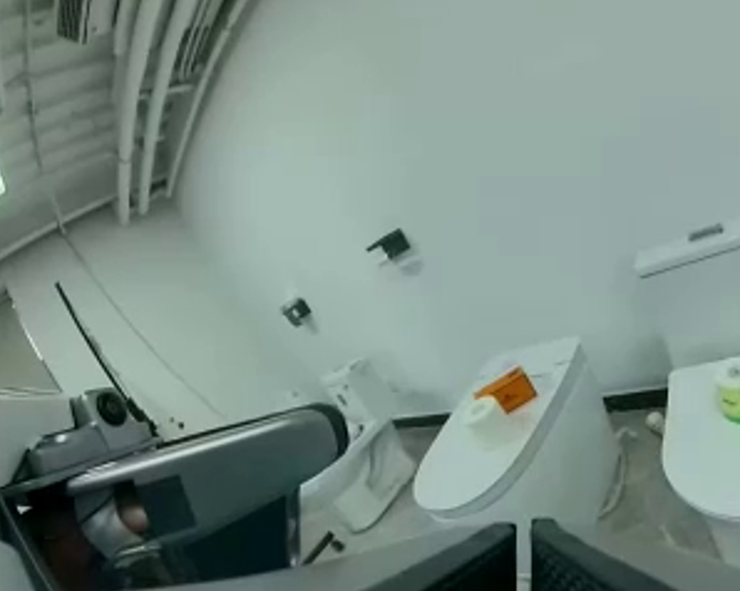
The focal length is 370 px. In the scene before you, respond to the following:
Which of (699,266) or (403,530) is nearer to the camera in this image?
(699,266)

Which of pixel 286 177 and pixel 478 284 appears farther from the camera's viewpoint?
pixel 286 177

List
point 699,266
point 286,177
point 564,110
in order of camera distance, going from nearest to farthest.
point 699,266 < point 564,110 < point 286,177

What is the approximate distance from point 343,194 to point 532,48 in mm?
1097

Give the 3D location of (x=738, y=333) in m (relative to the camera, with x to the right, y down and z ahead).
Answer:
(0.825, 0.072, 0.576)

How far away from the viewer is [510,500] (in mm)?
764

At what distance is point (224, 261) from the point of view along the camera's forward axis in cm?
319.8

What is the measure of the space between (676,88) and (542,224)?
622 mm

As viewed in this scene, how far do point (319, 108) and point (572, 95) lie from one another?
115.9 centimetres

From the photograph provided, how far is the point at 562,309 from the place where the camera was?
129.2 cm

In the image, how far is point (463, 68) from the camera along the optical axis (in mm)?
1182

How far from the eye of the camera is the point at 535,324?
1.41 m

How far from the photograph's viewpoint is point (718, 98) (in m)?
0.65

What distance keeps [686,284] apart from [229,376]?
3.34m

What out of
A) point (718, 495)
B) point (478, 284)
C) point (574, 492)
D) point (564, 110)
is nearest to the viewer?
point (718, 495)

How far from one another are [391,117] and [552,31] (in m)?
0.71

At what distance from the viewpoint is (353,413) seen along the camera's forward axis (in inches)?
75.37

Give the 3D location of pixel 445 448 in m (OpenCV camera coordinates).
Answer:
(0.195, 0.435, 1.011)

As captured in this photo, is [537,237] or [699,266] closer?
[699,266]

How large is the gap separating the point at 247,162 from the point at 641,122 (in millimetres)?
2141

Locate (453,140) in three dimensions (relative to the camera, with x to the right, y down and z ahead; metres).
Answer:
(0.273, -0.574, 1.330)

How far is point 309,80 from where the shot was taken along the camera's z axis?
1.72m

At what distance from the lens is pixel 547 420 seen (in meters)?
0.86
